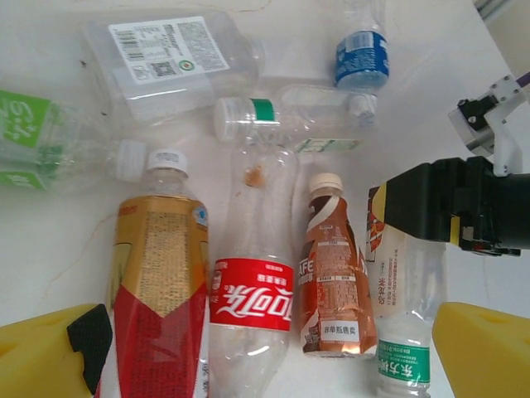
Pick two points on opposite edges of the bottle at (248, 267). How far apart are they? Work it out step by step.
Real size ≈ 5.7 cm
Edges: (216, 266), (293, 269)
Size in the image = √((293 − 216)² + (269 − 266)²) = 77 px
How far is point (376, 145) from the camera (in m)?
0.398
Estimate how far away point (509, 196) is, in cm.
21.5
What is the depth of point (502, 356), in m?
0.067
